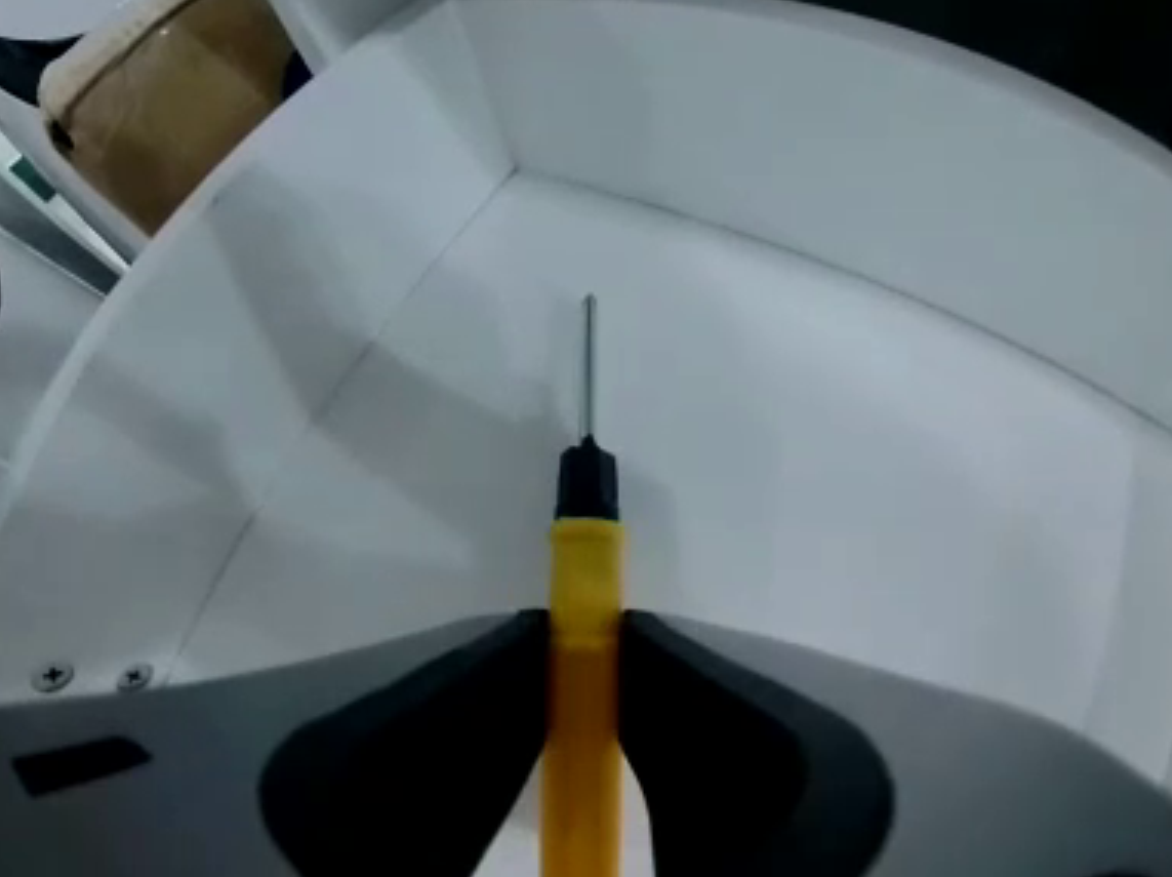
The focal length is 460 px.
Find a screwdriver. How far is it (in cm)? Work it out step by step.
Pixel: (576, 709)
Edge pixels: (547, 616), (621, 617)
Size in pixels = √((621 - 547)² + (617 - 616)²) = 74 px
Real size ≈ 1.7 cm
Depth = focal length × real size / size in pixels = 460 × 1.7 / 74 = 10.6 cm
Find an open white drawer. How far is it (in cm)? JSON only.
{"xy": [976, 432], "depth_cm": 12.3}
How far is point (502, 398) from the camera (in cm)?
15.1
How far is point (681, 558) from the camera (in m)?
0.125
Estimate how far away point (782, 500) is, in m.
0.127
